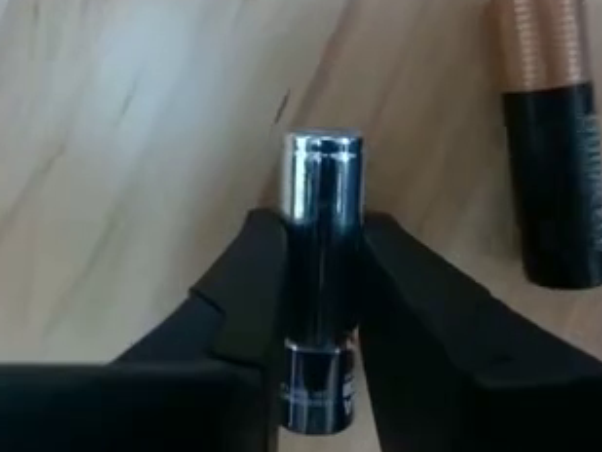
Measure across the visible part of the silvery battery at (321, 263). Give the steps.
Physical span ≈ 4.5 cm
Edge pixels: (319, 433), (323, 131)
Span in pixels = √((323 - 319)² + (433 - 131)²) = 302 px
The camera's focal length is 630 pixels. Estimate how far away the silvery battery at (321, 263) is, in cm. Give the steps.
Distance = focal length · physical span / span in pixels = 630 · 4.5 / 302 = 9.4 cm
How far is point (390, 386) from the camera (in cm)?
8.2
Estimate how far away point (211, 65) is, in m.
0.093
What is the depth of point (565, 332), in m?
0.099
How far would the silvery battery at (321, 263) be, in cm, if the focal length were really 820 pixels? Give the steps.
Distance = focal length · physical span / span in pixels = 820 · 4.5 / 302 = 12.2 cm
